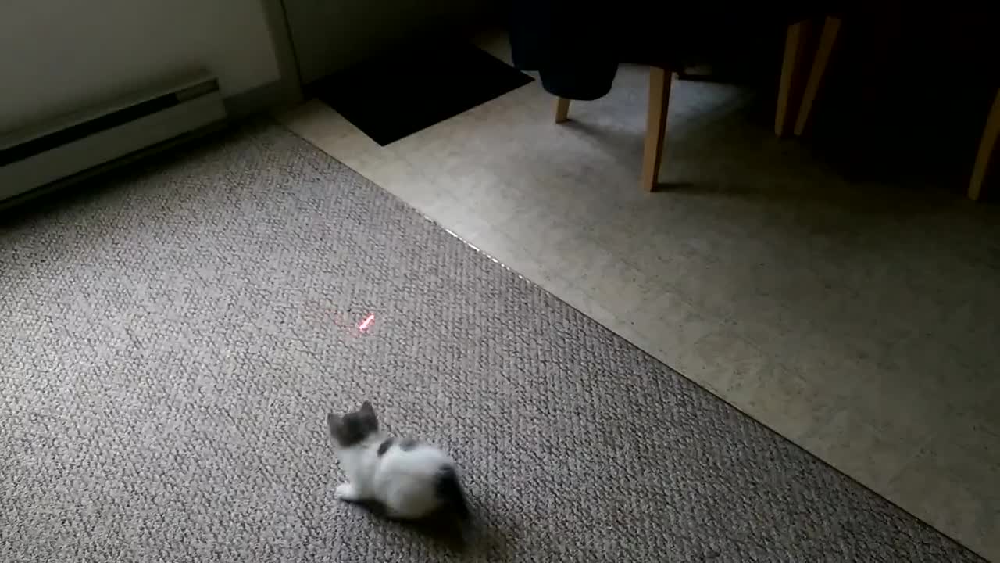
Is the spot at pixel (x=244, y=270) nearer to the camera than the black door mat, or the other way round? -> the spot at pixel (x=244, y=270)
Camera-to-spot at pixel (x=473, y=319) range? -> 1.95 m
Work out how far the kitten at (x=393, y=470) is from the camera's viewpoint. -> 1.56 m
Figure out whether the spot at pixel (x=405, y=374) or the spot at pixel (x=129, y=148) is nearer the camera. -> the spot at pixel (x=405, y=374)
